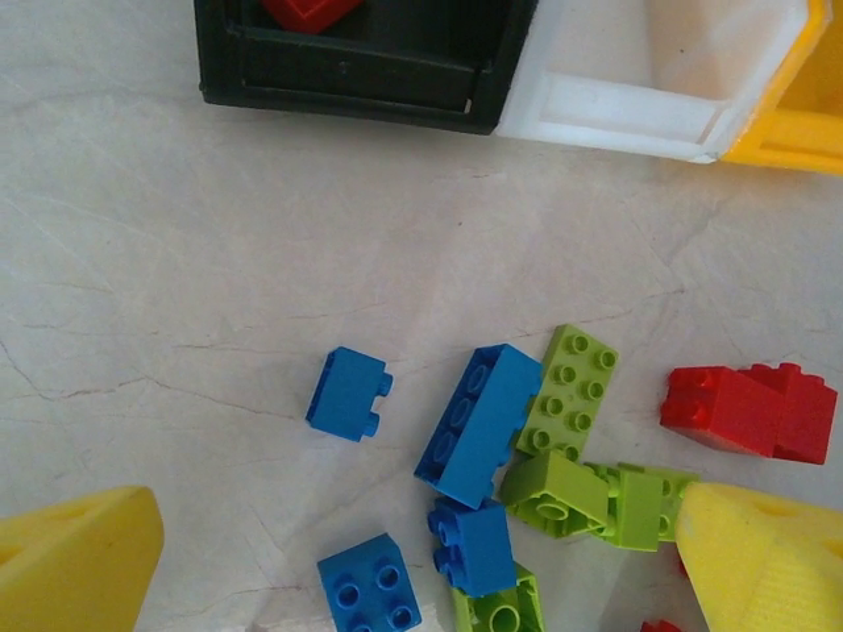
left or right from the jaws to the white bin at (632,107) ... right
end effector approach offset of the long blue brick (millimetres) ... 96
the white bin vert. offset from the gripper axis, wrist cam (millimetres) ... 56 up
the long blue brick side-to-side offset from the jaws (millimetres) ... 24 right
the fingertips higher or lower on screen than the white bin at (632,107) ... lower
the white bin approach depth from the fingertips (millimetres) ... 181
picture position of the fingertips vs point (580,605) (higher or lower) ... higher
